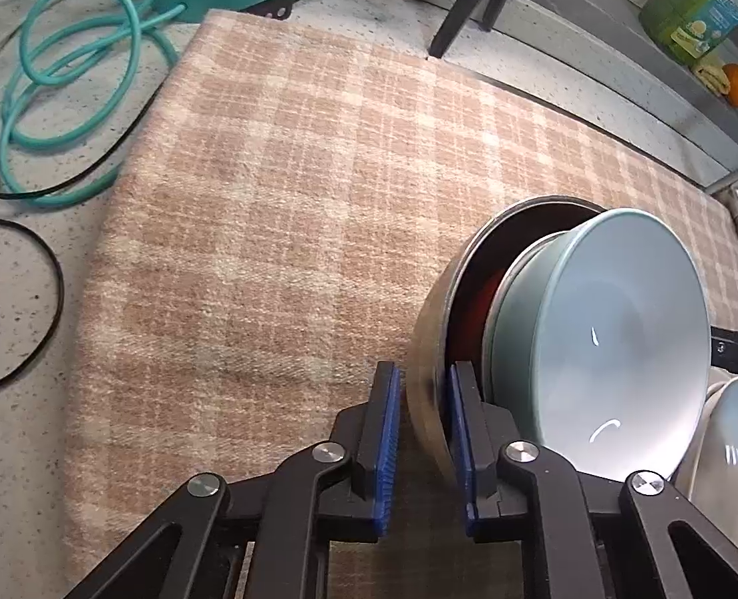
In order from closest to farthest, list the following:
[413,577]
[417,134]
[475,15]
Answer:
1. [413,577]
2. [417,134]
3. [475,15]

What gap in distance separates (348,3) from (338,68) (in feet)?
0.461

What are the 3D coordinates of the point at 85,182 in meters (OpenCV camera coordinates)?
(-0.172, -0.064, 0.194)

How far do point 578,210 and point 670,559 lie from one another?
0.135 meters

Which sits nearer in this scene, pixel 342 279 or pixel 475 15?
pixel 342 279

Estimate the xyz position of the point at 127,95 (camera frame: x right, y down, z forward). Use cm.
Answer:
(-16.8, -13.0, 21.6)

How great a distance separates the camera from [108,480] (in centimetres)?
13.6

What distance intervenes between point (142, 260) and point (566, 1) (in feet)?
1.471

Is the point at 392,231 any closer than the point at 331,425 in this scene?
No

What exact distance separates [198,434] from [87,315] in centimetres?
6.9

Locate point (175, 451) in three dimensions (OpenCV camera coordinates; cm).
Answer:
(-8.2, 6.4, 15.1)

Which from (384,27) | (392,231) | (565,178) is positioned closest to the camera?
(392,231)

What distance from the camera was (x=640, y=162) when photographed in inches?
12.08

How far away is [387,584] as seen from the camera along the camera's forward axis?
157mm

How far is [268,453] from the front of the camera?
16.2cm

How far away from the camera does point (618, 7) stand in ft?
1.084

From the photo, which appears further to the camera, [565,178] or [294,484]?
[565,178]

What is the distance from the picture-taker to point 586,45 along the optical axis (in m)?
0.346

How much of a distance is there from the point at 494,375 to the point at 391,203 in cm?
12.3

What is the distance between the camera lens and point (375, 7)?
31.1cm

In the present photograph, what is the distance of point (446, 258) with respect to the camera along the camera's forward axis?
20.9 centimetres

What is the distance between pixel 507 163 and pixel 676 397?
0.179 meters

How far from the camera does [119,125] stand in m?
0.209
